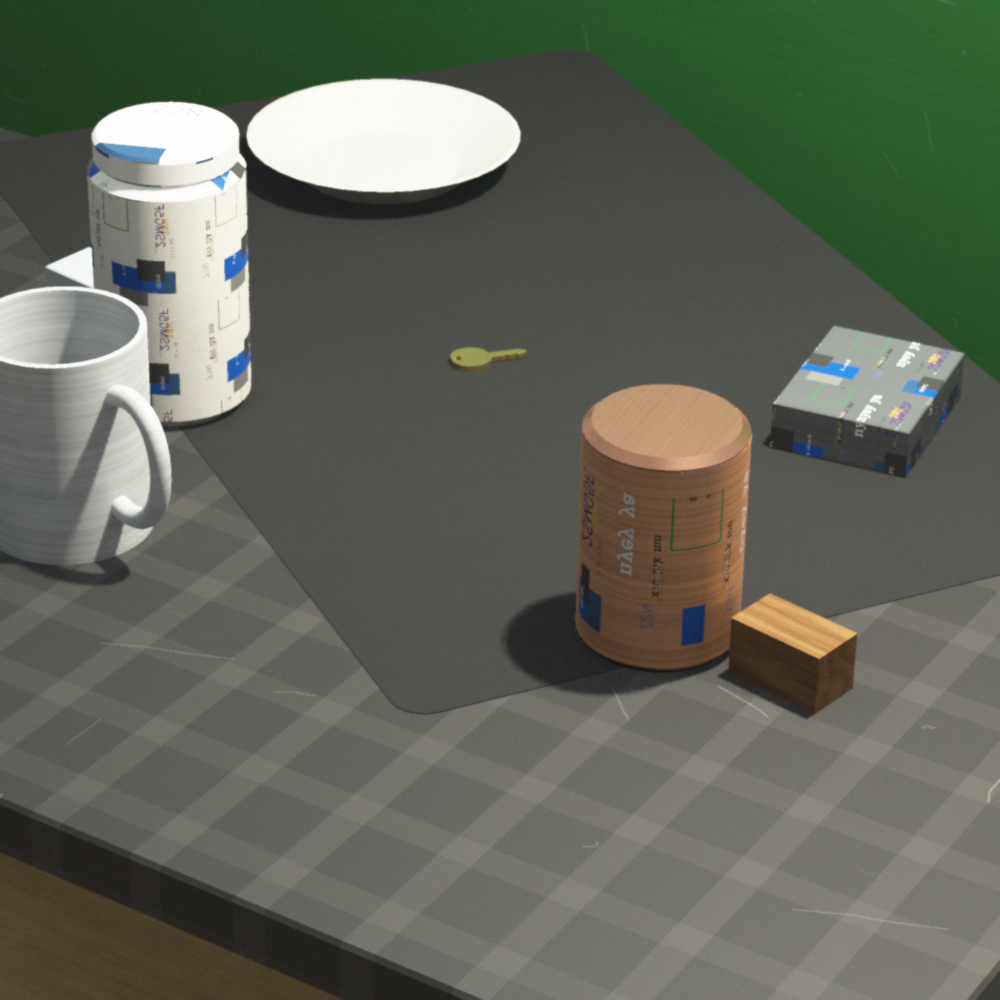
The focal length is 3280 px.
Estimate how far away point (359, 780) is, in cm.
138.5
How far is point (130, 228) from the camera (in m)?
1.586
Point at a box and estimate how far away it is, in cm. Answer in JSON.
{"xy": [867, 401], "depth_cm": 162.4}
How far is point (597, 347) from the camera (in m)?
1.725
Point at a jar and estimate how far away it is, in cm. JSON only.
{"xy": [176, 250], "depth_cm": 158.9}
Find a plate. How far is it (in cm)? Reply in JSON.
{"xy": [383, 139], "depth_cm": 193.9}
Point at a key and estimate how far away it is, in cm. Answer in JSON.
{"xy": [480, 358], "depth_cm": 170.4}
